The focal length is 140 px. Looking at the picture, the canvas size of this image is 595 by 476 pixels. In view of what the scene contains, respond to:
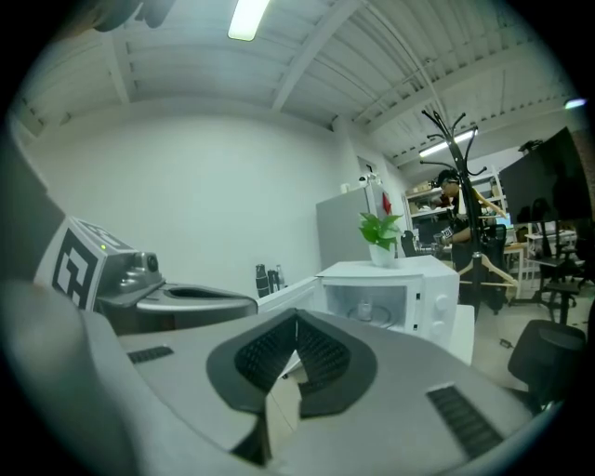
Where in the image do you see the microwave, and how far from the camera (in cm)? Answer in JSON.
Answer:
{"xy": [400, 293], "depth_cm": 48.2}

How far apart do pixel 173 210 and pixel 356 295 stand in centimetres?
125.0

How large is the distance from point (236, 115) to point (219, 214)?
41.06 inches

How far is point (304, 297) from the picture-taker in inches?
16.36

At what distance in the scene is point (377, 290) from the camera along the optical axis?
562 millimetres

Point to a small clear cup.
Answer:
[364, 310]

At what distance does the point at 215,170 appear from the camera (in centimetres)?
94.7

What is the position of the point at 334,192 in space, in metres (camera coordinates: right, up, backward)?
(0.414, 0.503, -1.535)

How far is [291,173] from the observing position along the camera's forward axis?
1282 millimetres

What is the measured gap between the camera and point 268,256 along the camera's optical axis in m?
1.08

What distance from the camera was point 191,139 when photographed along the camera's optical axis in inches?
33.82

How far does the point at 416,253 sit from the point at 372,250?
236.1 cm

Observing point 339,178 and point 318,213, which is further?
point 339,178

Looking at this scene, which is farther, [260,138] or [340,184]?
[340,184]

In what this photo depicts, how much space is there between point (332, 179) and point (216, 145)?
4.082ft

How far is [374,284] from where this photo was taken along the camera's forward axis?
37.9 cm

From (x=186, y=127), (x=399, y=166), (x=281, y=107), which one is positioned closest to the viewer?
(x=186, y=127)

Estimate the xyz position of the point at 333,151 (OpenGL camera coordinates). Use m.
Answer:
(0.465, 1.131, -1.651)

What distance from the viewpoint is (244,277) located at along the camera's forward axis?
97.8 cm
